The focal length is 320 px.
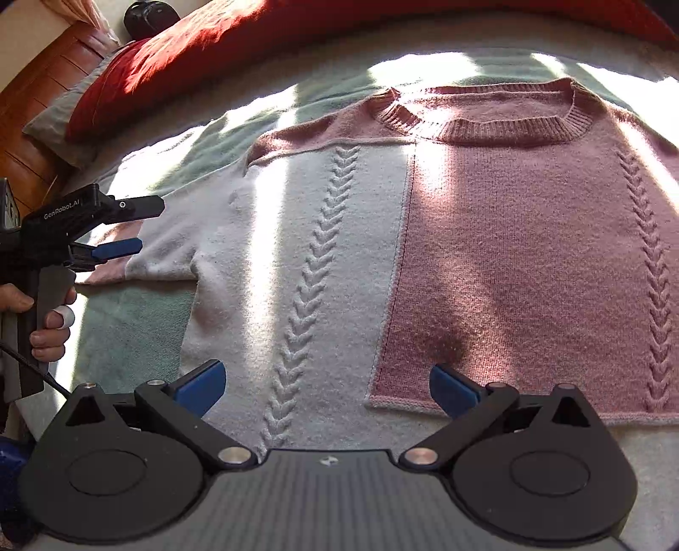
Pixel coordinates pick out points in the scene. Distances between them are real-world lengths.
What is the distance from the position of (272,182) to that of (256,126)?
151 mm

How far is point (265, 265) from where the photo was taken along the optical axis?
23.4cm

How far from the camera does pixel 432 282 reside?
178 mm

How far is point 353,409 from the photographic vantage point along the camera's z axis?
0.17m

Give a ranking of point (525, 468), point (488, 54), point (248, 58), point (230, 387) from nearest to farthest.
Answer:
1. point (525, 468)
2. point (230, 387)
3. point (488, 54)
4. point (248, 58)

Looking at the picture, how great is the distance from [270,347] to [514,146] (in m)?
0.23

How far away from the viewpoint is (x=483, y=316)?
0.16m

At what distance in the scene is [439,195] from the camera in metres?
0.20

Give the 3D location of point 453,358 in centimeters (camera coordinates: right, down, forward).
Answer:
(6.6, 3.6, 15.7)

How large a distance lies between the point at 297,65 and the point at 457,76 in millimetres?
272

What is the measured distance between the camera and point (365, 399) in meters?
0.17

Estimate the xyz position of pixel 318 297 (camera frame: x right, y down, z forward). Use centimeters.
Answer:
(-0.8, 0.4, 20.4)

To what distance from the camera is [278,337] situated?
206 millimetres

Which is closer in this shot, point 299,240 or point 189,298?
point 299,240

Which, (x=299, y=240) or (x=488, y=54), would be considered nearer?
(x=299, y=240)

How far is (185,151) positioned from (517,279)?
48.0cm

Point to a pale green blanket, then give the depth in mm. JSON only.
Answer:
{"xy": [140, 326], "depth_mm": 282}

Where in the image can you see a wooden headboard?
(30,115)

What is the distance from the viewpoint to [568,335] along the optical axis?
0.13 meters
